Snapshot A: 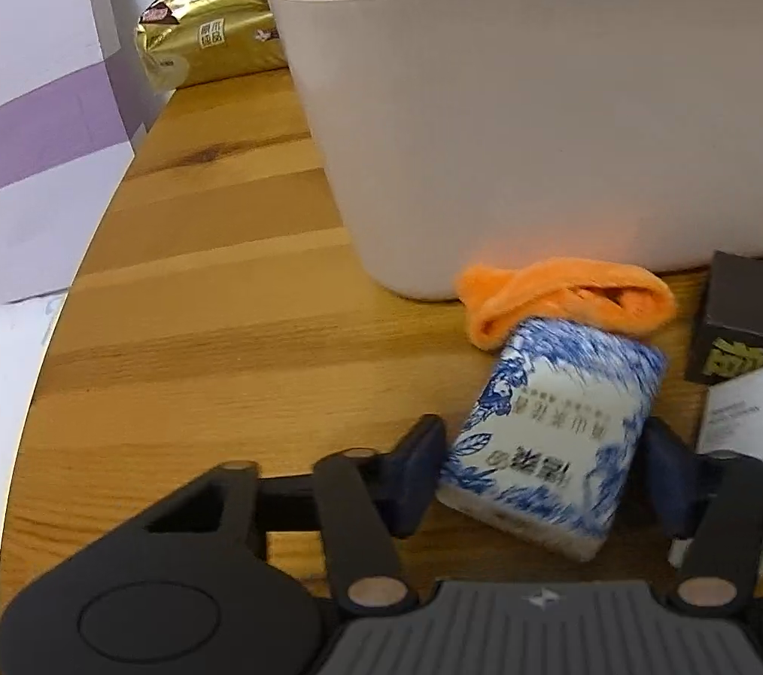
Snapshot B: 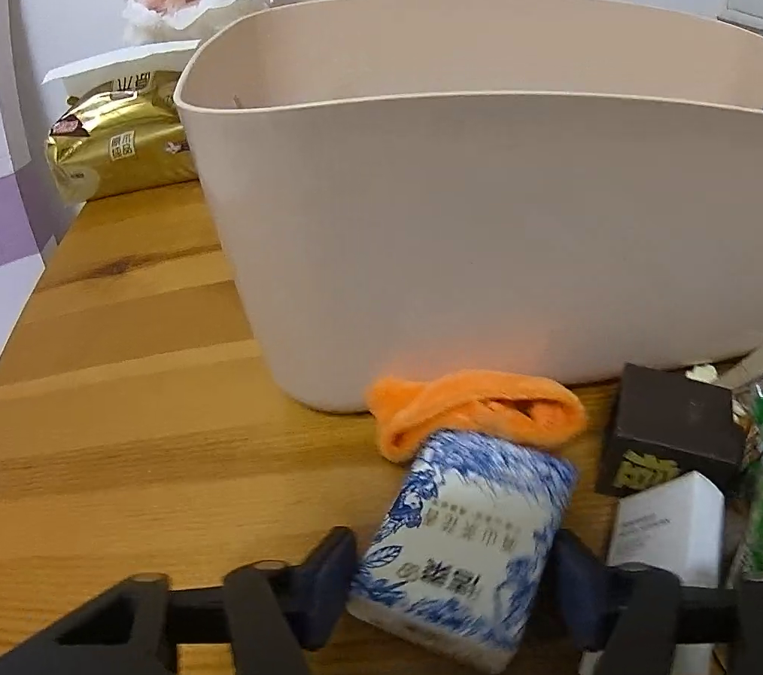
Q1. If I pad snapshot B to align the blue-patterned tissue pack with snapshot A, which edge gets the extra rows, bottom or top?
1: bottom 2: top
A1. 1

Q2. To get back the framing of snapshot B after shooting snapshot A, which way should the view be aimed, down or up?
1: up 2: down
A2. 1

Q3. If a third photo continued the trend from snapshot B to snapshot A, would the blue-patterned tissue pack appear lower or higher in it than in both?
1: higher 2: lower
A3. 1

